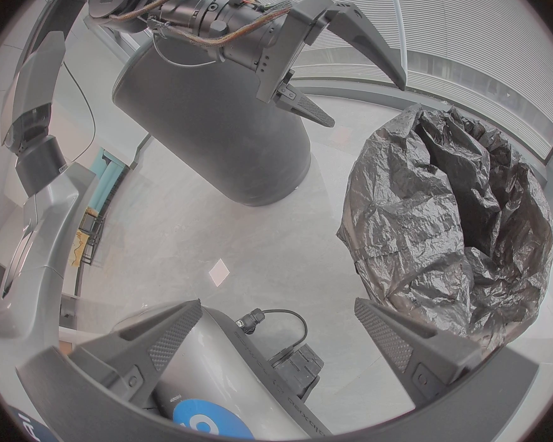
> How far is point (x=217, y=94) from where the picture was taken?
20.6 cm
> Camera distance of point (x=187, y=95)?
19.0 cm
> Give me the range from the camera to point (x=401, y=133).
12.3 cm
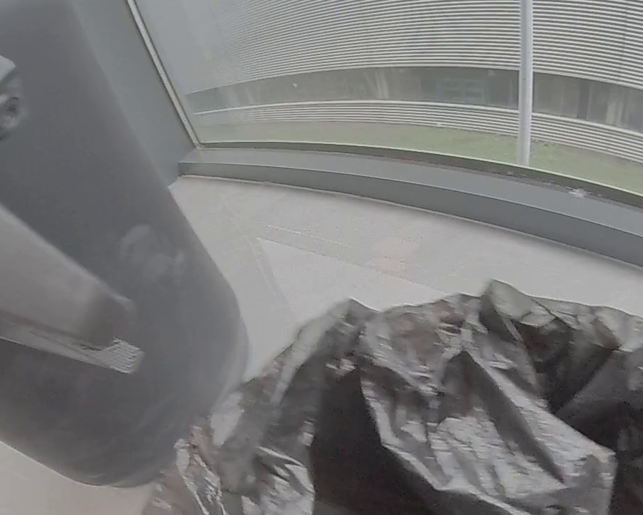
> How far is point (x=259, y=330) from where the picture was taken?
49.6 cm
> Camera distance of point (x=109, y=420)?
29.6 cm
> Give me the range from the camera to point (x=470, y=120).
54.2 cm
